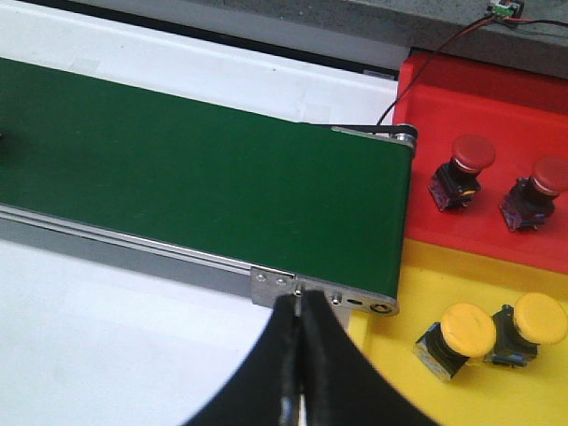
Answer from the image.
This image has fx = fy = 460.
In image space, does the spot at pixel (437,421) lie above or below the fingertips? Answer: Below.
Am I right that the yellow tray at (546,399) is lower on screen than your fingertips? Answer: Yes.
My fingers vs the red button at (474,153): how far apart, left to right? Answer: Right 0.152m.
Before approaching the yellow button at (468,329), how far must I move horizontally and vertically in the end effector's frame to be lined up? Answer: Right 0.115m, down 0.122m.
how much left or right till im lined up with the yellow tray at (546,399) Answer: Right 0.196m.
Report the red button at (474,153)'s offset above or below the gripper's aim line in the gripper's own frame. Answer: Down 0.030m.
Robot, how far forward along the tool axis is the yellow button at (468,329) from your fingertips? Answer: ~0.172m.
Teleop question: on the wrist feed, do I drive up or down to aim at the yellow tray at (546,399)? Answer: Down.
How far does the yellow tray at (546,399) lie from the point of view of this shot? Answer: ~0.370m.
